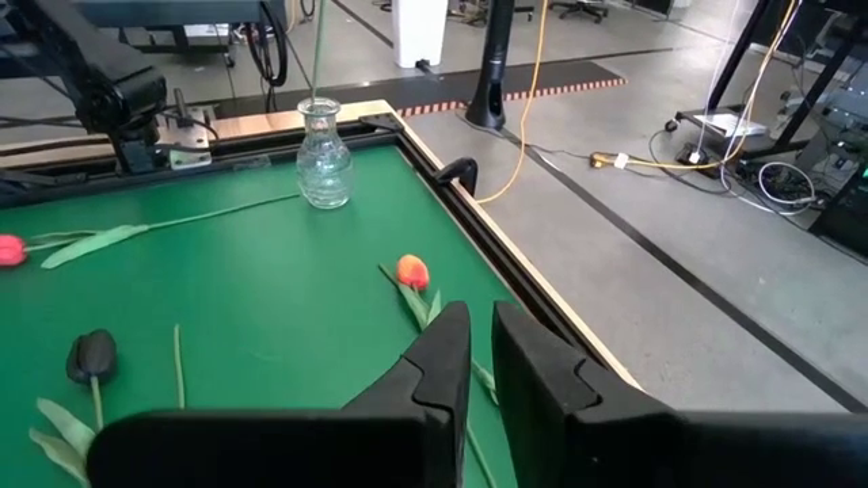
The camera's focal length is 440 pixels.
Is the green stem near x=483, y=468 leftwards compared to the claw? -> no
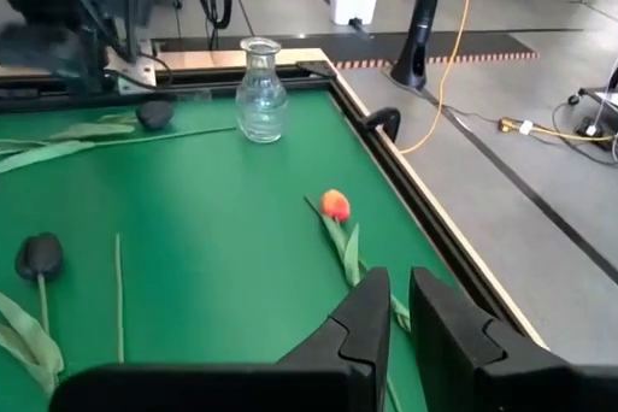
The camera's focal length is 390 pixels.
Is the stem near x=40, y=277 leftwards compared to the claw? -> yes
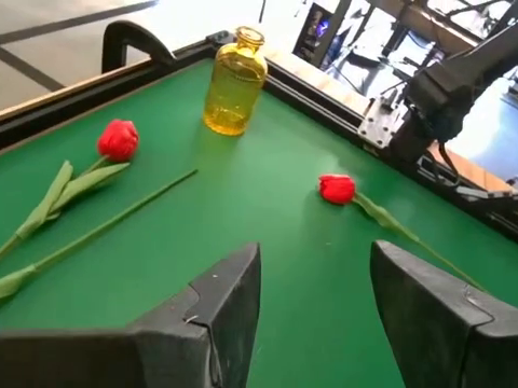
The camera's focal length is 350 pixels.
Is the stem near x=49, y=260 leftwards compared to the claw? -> yes
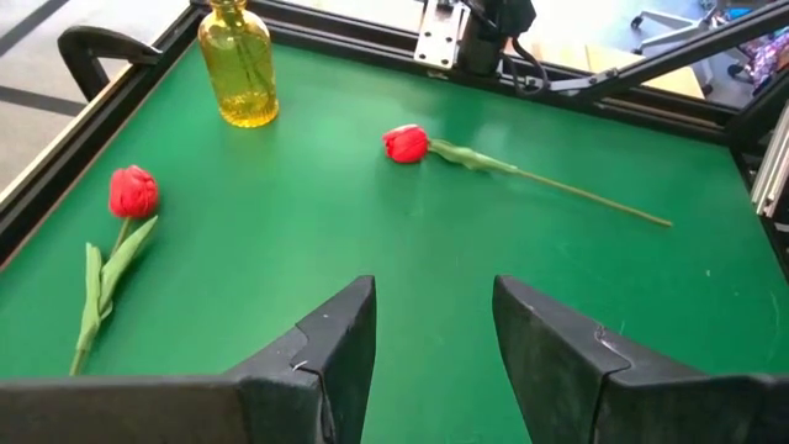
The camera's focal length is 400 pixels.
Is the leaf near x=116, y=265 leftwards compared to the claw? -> yes
